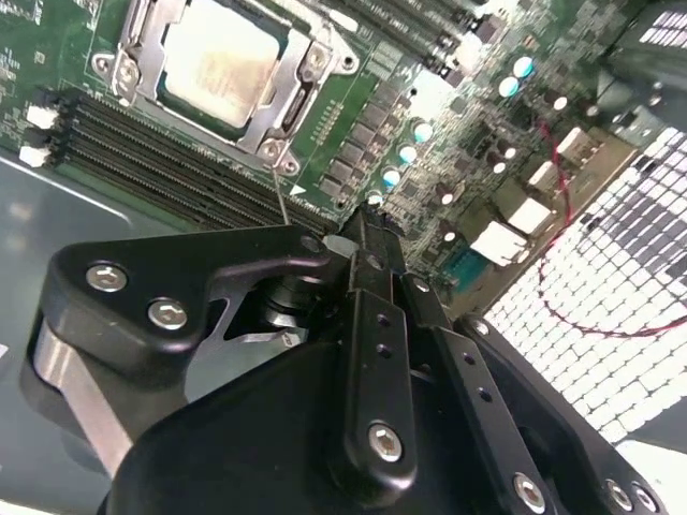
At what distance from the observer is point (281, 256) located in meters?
0.099

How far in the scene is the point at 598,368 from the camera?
14.6 centimetres

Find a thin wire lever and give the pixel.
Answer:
(279, 192)

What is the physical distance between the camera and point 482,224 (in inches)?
8.00

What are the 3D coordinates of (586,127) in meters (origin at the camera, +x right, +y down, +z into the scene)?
(0.112, -0.059, 0.192)

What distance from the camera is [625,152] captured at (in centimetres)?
17.6

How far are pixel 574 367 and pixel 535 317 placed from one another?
3.2cm

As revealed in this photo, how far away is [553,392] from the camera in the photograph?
101 mm

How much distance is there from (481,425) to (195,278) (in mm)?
57

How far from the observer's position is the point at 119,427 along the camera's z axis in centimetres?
6.1

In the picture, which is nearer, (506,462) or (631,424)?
(506,462)

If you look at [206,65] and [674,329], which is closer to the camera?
[674,329]

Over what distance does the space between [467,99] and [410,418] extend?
167 mm

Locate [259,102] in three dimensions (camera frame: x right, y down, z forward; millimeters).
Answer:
(-37, -68, 190)

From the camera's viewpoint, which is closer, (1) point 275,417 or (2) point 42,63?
(1) point 275,417

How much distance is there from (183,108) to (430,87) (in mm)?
113

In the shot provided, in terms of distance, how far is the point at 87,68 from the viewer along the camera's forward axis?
0.189m

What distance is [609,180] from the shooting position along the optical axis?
177 mm
